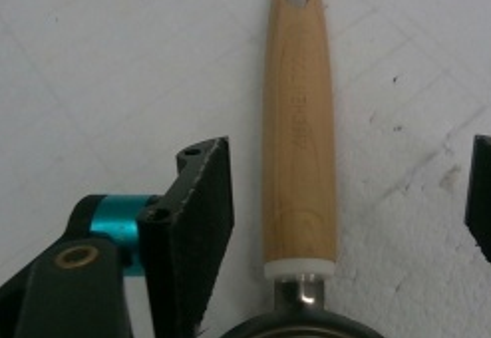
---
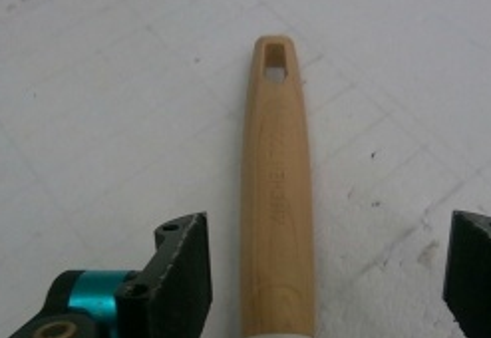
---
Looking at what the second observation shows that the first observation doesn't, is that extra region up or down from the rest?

up

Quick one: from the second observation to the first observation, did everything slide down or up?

up

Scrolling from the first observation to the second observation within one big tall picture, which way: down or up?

up

